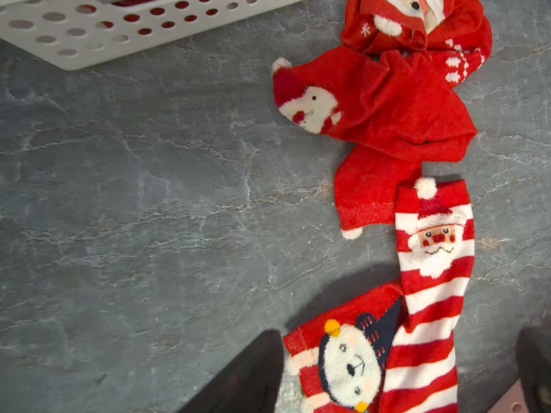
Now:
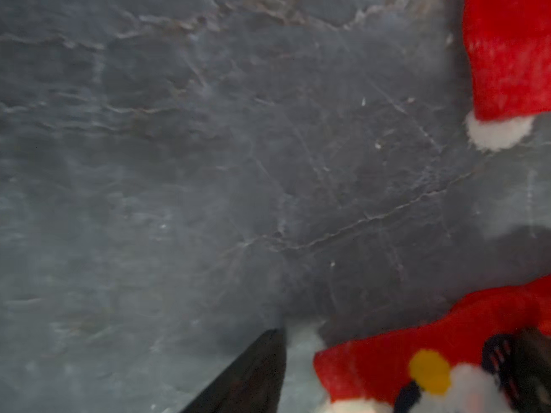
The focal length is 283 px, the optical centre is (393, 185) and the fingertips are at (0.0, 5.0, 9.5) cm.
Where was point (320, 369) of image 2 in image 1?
[286, 341]
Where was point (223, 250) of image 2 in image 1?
[243, 293]
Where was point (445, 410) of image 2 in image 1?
[339, 343]
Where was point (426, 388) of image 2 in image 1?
[331, 335]
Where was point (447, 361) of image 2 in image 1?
[339, 323]
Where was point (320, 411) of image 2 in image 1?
[287, 362]
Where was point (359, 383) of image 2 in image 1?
[304, 343]
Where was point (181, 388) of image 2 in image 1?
[212, 373]
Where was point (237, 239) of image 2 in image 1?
[250, 287]
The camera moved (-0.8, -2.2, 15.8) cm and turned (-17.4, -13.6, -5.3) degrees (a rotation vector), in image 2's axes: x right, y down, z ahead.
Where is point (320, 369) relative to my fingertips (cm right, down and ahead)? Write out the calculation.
Same point in image 1: (286, 341)
Lens distortion: small
Corrected for the turn = (286, 341) rotated by (17.4, 13.6, 5.3) degrees = (357, 231)
Disparity in y = 231 − 369 = -138 px
Pixels from centre = 231 − 185 = 46 px
Depth = (focal length × move down − pixels from centre × move ahead) ÷ disparity = (283 × (-2.2) − 46 × 15.8) ÷ (-138) = (-622.6 − 726.8) ÷ (-138) = -1349.4 ÷ (-138) = 9.8 cm
Right of the camera ≈ -2.5 cm
Down from the camera ≈ 5.9 cm
From the fingertips = (right, down, depth) − fingertips = (-2.5, 5.9, 9.8) − (0.0, 5.0, 9.5) = (-2.5, 0.9, 0.3) cm
Would closing now pinch that exact spot? maybe
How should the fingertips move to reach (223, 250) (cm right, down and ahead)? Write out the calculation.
Same point in image 1: (243, 293)
Lens distortion: small
Corrected for the turn = (243, 293) rotated by (17.4, 13.6, 5.3) degrees = (322, 188)
Disparity in x = 322 − 223 = 99 px
Pixels from centre = 322 − 393 = -71 px
Depth = (focal length × move right − pixels from centre × move ahead) ÷ disparity = (283 × (-0.8) − (-71) × 15.8) ÷ 99 = (-226.4 − (-1121.8)) ÷ 99 = 895.4 ÷ 99 = 9.0 cm
Right of the camera ≈ -5.4 cm
Down from the camera ≈ 1.9 cm
From the fingertips = (right, down, depth) − fingertips = (-5.4, 1.9, 9.0) − (0.0, 5.0, 9.5) = (-5.4, -3.1, -0.5) cm
Would closing now pinch that exact spot? no
